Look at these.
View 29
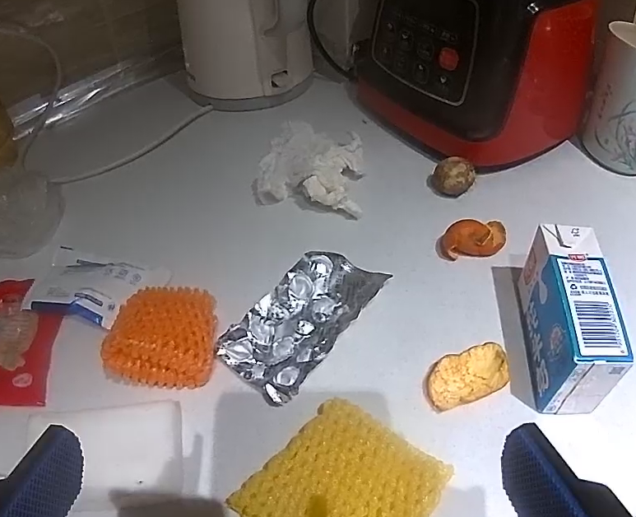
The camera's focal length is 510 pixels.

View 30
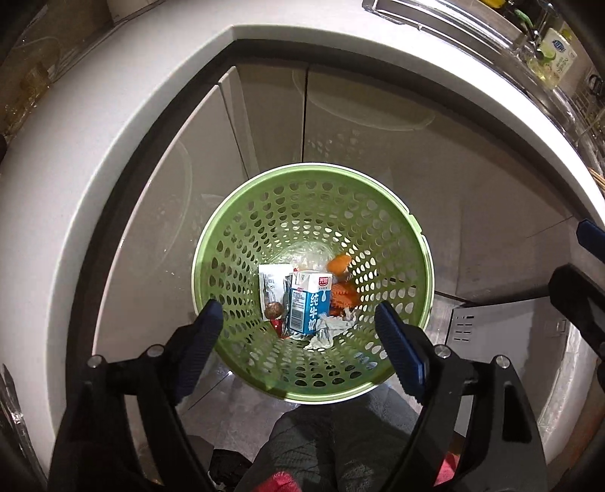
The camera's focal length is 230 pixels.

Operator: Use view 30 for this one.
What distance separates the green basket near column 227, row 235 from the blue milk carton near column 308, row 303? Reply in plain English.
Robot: 7.4 inches or so.
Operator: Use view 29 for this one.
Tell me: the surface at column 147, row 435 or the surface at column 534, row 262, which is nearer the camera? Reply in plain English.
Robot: the surface at column 147, row 435
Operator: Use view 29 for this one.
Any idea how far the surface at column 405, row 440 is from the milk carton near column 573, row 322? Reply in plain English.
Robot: About 4.7 inches.
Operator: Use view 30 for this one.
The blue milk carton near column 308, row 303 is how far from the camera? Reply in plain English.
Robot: Its depth is about 15.3 inches.
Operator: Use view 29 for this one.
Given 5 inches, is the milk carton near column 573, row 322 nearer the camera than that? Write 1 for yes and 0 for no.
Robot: 0
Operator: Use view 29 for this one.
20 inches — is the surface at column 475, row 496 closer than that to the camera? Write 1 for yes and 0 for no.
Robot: 1
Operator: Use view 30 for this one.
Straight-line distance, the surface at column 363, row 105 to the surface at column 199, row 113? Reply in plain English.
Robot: Approximately 6.6 inches.
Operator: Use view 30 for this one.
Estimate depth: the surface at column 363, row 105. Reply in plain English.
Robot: About 8.3 inches.
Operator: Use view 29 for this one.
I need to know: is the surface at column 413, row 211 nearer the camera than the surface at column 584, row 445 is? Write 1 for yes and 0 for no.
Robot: 0
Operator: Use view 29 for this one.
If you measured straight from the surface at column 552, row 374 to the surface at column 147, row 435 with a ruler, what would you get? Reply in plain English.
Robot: It's about 9.4 inches.
